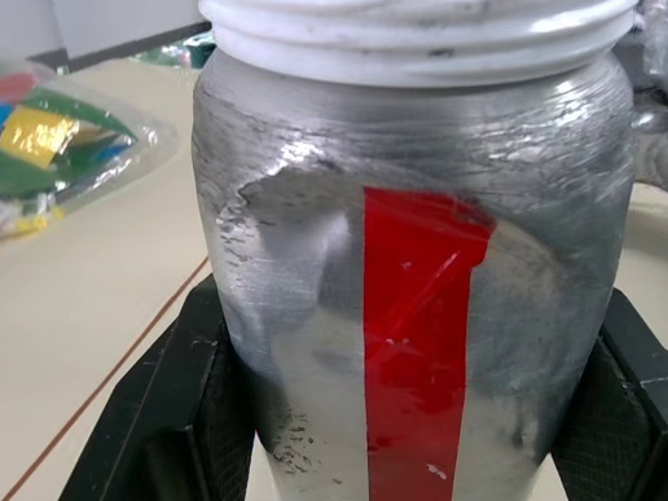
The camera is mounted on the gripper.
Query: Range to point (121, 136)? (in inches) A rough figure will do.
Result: Approximately 16 inches.
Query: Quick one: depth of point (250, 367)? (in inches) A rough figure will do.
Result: Close to 3 inches.
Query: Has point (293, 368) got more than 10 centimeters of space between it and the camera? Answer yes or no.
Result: No.
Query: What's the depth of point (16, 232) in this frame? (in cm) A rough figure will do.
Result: Point (16, 232) sits about 33 centimeters away.
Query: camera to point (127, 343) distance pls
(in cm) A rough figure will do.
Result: 26 centimeters, roughly.
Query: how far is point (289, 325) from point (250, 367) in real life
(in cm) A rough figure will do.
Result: Straight line: 1 centimeter.
